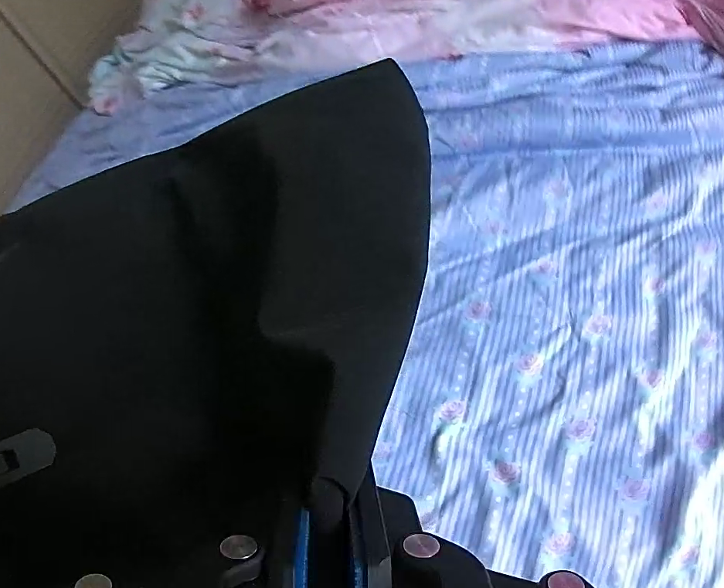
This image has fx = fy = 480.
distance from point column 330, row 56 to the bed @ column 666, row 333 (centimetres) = 50.8
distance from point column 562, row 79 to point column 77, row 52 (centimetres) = 176.9
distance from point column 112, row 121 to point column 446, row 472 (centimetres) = 89.0
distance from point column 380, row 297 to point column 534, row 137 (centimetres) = 39.8
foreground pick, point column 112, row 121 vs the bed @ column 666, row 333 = bed @ column 666, row 333
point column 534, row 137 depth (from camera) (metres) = 0.439
